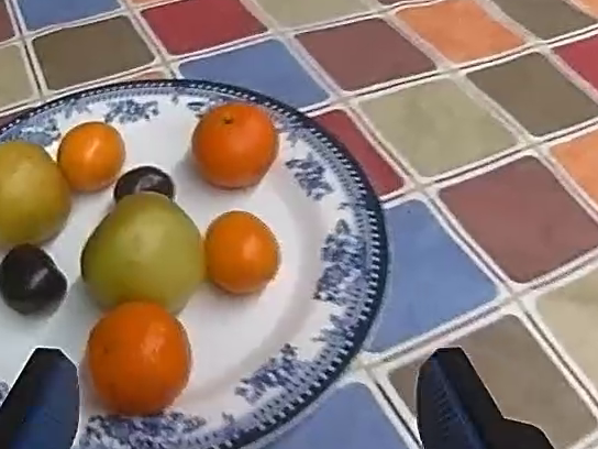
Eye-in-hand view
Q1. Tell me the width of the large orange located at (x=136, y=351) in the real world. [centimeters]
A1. Around 3.7 centimeters, I'd say.

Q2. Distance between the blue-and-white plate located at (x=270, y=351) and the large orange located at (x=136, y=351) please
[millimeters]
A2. It comes to 57 millimeters.

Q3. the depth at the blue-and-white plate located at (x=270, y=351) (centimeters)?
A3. It's roughly 25.7 centimeters from the lens.

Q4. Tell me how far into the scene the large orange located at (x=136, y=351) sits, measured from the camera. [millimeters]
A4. Close to 225 millimeters.

